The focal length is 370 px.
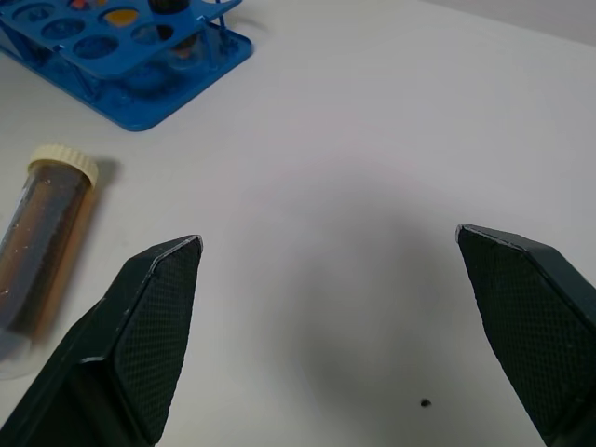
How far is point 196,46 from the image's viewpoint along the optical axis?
287 mm

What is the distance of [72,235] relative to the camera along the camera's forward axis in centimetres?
19.7

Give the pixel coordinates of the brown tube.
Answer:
(42,242)

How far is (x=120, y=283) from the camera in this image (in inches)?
2.68

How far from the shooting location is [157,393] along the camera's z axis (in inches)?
2.73

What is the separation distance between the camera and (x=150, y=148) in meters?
0.250

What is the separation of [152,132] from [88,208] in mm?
75

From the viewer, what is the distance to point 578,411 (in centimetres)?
6.1

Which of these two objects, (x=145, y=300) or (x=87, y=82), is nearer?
(x=145, y=300)

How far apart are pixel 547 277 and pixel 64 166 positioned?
228 mm

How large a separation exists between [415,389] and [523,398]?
7.3 cm

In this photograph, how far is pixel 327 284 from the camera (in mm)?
180

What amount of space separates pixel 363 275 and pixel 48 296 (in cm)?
15.4

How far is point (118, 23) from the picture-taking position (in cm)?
26.2

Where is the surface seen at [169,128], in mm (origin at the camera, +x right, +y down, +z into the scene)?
(-88, -67, 261)

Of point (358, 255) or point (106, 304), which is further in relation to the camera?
point (358, 255)

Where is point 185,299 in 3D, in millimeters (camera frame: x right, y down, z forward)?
(-25, 18, 87)
